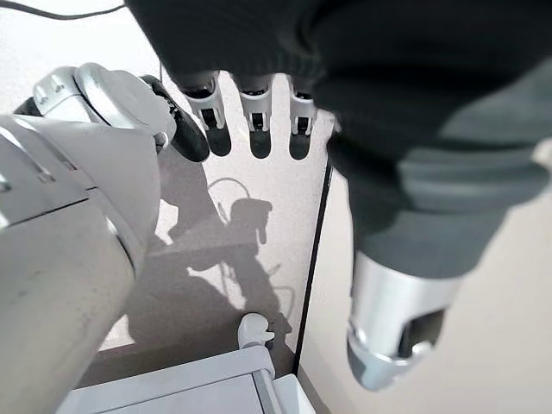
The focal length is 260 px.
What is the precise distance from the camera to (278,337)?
817 millimetres

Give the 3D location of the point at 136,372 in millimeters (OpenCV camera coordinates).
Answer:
(-356, 383, 708)

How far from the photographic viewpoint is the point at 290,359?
33.64 inches

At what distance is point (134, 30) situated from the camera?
0.499 meters

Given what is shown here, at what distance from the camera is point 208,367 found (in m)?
0.637

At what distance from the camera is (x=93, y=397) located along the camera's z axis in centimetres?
55.2

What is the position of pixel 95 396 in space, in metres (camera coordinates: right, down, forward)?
(-0.363, 0.349, 0.554)

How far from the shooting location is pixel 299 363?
35.78 inches

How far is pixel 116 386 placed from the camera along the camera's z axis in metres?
0.577

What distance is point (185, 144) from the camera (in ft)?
1.875

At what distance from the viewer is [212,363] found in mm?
651
